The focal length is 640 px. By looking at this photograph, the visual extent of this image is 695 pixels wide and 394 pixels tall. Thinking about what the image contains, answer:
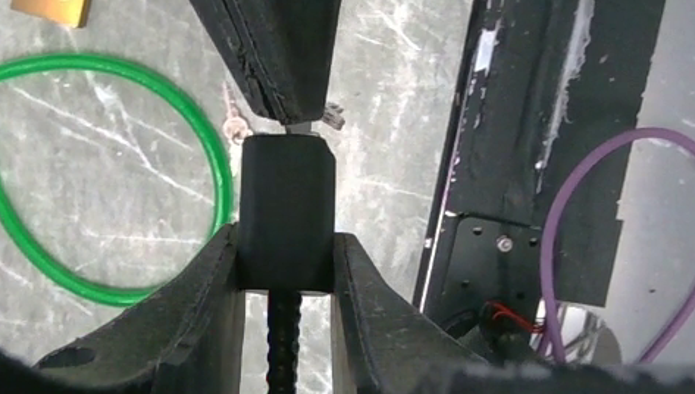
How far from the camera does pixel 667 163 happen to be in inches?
17.78

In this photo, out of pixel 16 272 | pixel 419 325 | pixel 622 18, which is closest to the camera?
pixel 419 325

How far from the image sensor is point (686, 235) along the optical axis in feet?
1.506

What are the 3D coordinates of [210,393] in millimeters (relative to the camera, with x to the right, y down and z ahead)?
(-21, 30, 97)

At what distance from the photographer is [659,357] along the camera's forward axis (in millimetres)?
474

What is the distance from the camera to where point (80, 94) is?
48.2 centimetres

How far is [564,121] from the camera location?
45.1cm

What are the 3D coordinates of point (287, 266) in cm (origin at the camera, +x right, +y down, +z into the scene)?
(-1.1, 1.3, 11.9)

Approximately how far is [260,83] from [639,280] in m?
0.414

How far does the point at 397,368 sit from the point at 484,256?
0.408 meters

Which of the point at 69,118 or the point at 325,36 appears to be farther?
the point at 69,118

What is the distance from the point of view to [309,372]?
504mm

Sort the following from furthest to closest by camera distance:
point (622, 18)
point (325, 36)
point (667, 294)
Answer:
point (667, 294) > point (622, 18) > point (325, 36)

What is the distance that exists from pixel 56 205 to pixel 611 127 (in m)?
0.425

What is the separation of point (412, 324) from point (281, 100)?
0.197ft

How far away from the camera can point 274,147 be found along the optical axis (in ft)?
0.398

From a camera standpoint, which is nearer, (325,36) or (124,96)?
(325,36)

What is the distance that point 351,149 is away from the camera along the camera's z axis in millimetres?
472

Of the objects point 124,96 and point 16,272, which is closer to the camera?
point 124,96

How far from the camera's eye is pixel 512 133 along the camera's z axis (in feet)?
1.505

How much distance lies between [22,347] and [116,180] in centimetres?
16.8

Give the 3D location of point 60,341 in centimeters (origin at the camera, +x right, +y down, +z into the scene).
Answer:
(-23.7, 12.0, 51.8)

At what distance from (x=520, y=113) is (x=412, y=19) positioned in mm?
103
